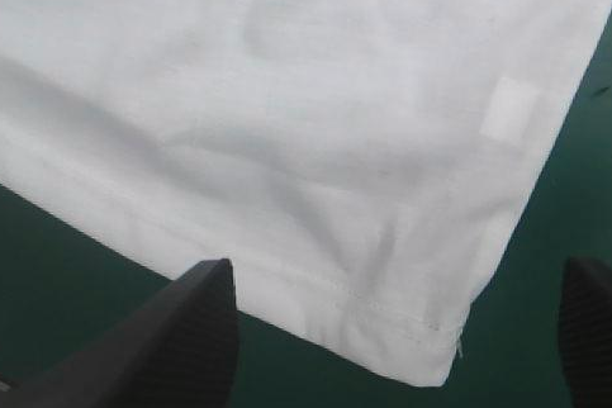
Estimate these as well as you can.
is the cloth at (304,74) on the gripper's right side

no

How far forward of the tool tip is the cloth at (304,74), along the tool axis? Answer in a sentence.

Ignoring sideways offset, the cloth at (304,74) is ahead of the fingertips along the gripper's axis by 0.100 meters.

